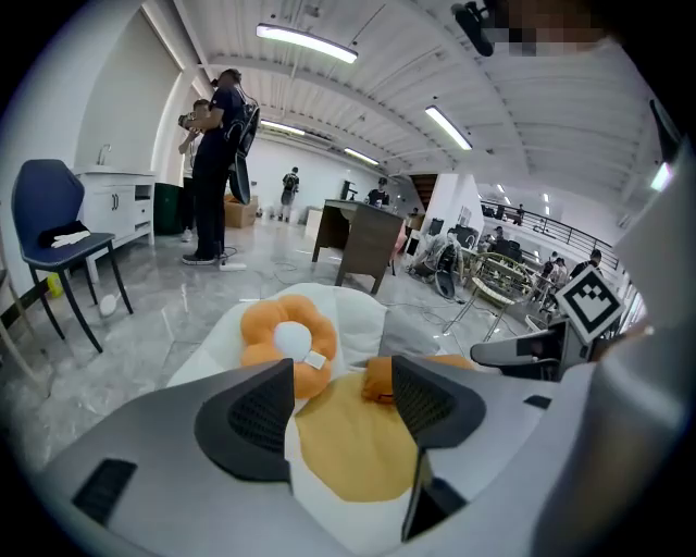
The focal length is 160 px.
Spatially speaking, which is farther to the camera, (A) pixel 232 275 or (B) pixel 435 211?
(B) pixel 435 211

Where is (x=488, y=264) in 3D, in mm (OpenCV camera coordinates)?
(2785, -272, 2517)

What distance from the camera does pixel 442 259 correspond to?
231.8 cm

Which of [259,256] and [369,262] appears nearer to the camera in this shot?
[369,262]

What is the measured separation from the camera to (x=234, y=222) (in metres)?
2.560

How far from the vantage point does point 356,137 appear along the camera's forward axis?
3.634m

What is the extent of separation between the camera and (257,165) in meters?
3.917

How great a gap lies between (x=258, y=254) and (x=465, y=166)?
4762 mm

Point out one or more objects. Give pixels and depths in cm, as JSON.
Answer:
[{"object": "flower pillow", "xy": [285, 338], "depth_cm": 41.0}]

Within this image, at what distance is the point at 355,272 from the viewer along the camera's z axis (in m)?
1.349

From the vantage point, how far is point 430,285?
2.410m

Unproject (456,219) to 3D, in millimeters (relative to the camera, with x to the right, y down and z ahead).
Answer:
(2817, -1495, 3473)

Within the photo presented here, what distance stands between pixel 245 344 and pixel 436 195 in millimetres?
5245

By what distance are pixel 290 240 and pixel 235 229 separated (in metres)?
1.057

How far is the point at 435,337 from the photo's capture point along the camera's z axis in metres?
1.121

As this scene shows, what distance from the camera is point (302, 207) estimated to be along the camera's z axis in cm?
493.7

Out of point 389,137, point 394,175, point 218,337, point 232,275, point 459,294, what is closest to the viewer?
point 218,337

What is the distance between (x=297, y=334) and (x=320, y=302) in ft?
0.675
